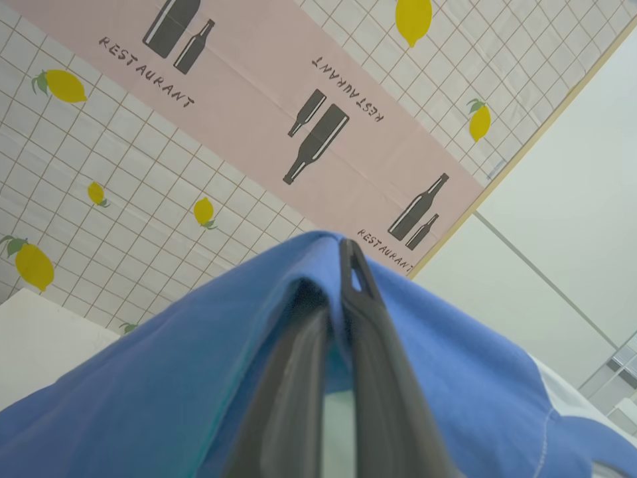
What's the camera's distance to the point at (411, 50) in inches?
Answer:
24.1 inches
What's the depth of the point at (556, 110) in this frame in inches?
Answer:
26.9 inches
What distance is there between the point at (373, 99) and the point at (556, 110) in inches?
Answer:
16.5 inches
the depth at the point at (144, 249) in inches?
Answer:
27.5 inches
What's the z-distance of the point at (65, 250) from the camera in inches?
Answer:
27.0 inches
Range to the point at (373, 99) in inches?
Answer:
25.0 inches
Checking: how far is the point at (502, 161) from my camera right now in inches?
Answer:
27.8 inches
